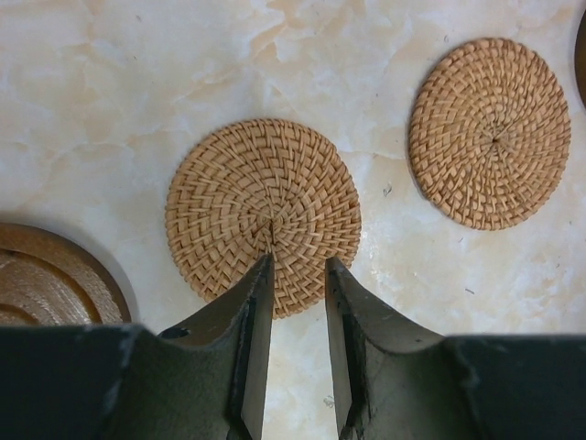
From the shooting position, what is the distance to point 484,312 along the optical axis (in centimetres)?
21.8

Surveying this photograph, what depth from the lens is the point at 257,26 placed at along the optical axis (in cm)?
17.0

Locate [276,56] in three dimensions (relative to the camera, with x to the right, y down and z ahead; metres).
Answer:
(-0.011, -0.080, 0.174)

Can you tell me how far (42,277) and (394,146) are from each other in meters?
0.179

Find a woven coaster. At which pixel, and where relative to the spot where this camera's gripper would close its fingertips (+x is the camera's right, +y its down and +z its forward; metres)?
[264,215], offset (-0.017, -0.021, 0.026)

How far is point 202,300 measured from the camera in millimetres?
178

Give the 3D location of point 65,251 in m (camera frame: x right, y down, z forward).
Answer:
(-0.100, 0.013, 0.152)

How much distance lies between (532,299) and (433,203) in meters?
0.097

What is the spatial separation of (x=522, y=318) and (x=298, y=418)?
6.03 inches

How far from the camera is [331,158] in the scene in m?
0.182

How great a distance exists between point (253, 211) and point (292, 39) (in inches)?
3.40

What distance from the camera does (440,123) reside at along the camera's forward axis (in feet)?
0.635

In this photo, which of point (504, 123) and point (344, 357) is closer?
point (344, 357)

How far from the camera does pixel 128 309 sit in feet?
0.555

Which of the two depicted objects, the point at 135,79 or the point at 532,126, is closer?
the point at 135,79

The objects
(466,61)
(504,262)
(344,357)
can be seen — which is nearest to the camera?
(344,357)

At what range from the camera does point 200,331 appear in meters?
0.075

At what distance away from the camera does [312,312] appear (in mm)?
192
